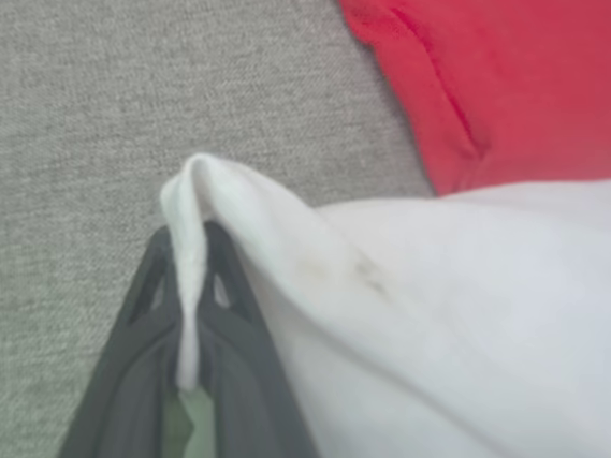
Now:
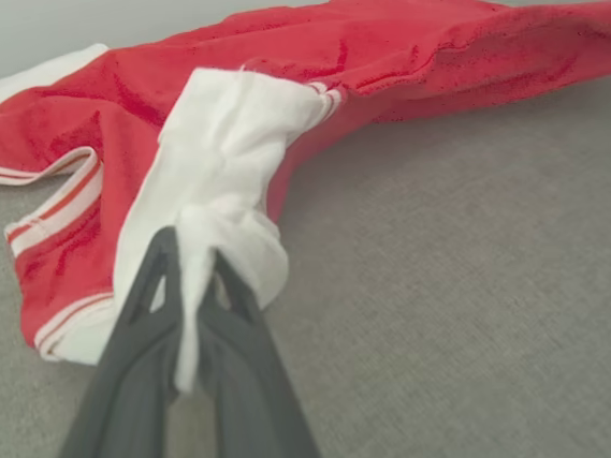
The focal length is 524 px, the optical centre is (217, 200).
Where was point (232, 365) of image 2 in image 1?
on the gripper
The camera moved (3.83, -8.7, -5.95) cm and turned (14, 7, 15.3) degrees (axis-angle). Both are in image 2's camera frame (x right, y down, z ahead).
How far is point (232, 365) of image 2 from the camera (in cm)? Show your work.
Same point in image 1: it moves with the camera, so can't triangulate
Estimated depth ≈ 7.1 cm
